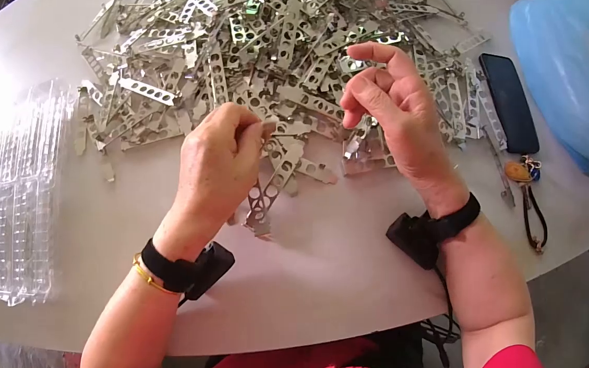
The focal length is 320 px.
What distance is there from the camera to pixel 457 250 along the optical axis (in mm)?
312

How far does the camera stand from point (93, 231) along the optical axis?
0.38 metres

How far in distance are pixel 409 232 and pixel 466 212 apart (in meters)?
0.07

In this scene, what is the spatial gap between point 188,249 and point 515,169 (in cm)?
45.2

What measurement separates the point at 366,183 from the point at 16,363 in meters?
0.86

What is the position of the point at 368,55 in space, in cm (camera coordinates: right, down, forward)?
(7.8, -12.4, 29.3)

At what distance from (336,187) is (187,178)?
0.18 metres

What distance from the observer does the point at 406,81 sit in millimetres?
286

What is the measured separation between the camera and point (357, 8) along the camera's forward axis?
0.42 meters

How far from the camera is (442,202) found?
1.009 ft

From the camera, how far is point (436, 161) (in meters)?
0.29

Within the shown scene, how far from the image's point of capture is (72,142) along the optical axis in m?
0.40

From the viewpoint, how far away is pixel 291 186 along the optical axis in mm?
387

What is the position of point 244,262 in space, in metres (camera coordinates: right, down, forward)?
(-0.056, 0.092, 0.364)

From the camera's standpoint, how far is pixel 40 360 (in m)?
0.47

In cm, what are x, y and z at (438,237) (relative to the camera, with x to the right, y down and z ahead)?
(16.2, 5.5, 32.6)
